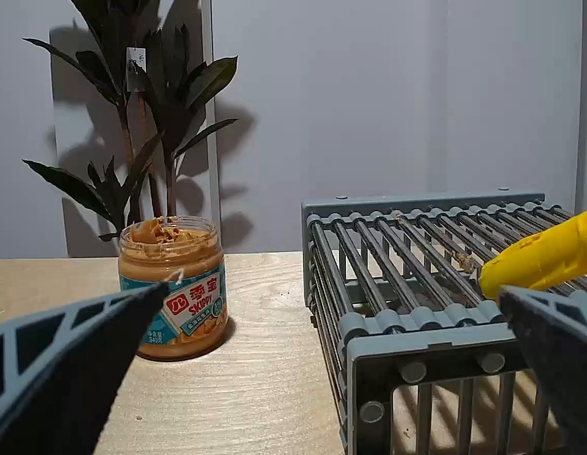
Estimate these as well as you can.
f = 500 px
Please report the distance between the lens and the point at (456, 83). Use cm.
That's 158.1 cm.

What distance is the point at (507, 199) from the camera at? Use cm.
41.2 cm, roughly.

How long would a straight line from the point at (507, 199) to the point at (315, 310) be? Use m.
They're about 0.188 m apart.

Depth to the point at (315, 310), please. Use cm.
Somewhere near 39.9 cm.

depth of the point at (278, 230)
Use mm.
Maybe 1905 mm.

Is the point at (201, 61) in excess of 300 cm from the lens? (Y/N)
N

